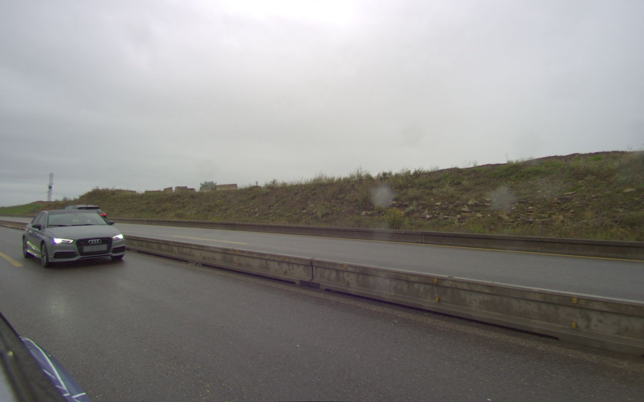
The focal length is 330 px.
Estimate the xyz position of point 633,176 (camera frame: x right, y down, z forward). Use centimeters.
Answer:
(1522, -111, 1609)

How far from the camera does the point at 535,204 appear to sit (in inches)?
682

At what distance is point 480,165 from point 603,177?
22.4 ft

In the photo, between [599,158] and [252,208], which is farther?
[252,208]

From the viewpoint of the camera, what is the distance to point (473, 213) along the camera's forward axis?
737 inches

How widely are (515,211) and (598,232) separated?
3929 millimetres

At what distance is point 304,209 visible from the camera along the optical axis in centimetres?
2789

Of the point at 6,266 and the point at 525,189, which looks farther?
the point at 525,189

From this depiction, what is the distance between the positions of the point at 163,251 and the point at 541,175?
20077 millimetres

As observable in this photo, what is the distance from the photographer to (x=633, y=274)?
665 cm

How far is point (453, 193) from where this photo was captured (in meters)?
21.1

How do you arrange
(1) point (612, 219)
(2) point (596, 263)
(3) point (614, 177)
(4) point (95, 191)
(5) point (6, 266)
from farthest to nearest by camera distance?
(4) point (95, 191), (3) point (614, 177), (1) point (612, 219), (5) point (6, 266), (2) point (596, 263)

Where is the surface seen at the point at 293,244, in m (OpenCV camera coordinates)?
(-0.89, 1.67, 13.02)

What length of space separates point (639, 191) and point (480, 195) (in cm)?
681

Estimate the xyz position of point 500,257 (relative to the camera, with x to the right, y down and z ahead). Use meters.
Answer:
(5.12, 1.56, 9.32)

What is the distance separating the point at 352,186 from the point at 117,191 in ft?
153

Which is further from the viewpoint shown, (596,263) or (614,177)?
(614,177)

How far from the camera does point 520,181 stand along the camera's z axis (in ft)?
64.1

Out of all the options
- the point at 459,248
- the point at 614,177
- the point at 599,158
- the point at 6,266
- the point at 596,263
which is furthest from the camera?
the point at 599,158

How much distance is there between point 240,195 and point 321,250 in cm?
2794

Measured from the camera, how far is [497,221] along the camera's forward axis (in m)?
17.1

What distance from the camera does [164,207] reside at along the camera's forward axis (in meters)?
41.2

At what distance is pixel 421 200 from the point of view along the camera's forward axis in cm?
2201
